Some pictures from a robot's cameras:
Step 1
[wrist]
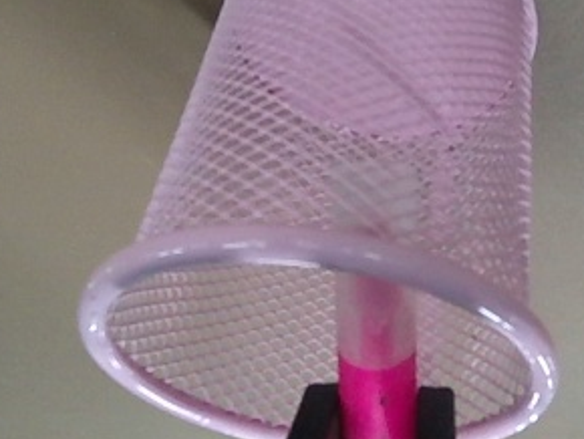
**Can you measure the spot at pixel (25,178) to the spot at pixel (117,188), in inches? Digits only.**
1.3

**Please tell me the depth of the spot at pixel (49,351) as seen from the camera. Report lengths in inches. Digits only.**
17.1

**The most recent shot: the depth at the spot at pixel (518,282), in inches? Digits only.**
5.2

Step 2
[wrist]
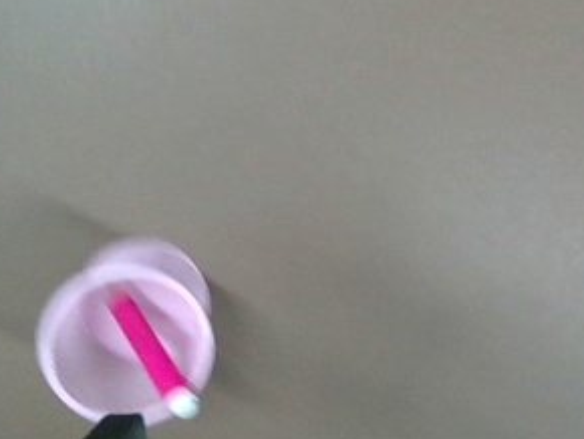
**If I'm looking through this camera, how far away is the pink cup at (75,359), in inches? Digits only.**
19.5

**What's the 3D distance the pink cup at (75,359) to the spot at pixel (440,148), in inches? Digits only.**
10.9

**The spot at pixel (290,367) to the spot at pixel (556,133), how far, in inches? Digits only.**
10.3

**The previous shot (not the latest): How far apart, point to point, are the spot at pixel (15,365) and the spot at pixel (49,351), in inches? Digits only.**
1.5

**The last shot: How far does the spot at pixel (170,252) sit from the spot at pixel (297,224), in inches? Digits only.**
3.4

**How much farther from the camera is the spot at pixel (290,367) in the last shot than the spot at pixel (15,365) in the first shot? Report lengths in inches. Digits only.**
4.5

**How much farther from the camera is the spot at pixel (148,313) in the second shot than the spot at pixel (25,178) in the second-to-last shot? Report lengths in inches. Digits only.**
10.0

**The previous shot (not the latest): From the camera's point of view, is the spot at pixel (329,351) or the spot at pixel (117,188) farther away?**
spot at pixel (117,188)

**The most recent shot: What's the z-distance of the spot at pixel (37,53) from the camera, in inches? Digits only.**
20.7

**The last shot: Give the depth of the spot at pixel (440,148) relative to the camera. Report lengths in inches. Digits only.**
22.0

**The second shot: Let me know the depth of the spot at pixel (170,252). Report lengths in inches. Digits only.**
21.6

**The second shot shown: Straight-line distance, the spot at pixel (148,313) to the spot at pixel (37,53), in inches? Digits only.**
7.2

